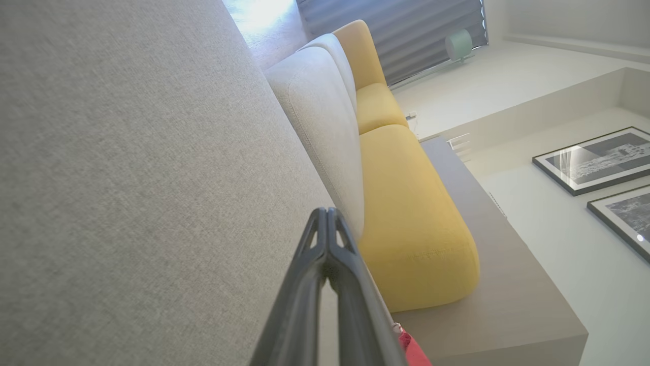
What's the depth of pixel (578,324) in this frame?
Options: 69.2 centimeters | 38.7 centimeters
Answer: 69.2 centimeters
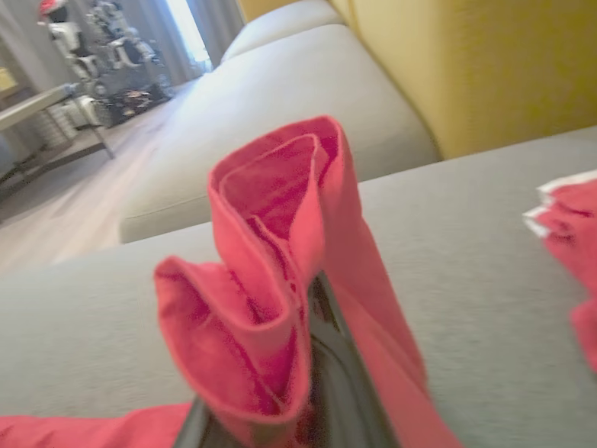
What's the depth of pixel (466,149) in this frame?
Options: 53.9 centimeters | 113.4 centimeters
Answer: 53.9 centimeters
